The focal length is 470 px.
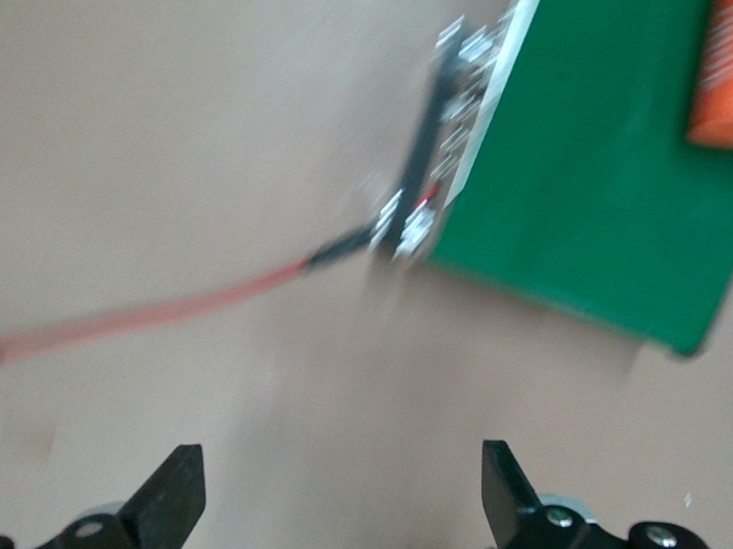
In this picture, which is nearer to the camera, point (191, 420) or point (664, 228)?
point (664, 228)

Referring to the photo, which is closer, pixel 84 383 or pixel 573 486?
pixel 84 383

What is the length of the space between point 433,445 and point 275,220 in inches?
6.93

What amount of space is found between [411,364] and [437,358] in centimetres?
1.7

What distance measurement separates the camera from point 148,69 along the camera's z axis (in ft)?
0.879

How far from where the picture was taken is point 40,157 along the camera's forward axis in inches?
10.62

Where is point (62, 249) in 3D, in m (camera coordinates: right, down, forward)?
(-0.178, -0.015, 0.277)

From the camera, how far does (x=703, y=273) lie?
0.230 metres

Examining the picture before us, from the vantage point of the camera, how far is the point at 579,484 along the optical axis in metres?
0.317

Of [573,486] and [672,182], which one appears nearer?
[672,182]

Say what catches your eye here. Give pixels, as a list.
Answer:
- red wire (167, 318)

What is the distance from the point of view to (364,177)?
0.928 feet

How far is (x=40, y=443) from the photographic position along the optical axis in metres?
0.289

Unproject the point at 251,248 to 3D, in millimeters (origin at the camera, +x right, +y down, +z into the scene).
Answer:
(-69, -16, 284)

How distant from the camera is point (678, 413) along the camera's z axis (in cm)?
31.6

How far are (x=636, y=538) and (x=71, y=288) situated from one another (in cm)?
29.9

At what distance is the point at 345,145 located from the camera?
28.0 centimetres

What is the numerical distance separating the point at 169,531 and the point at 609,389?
28.4 cm
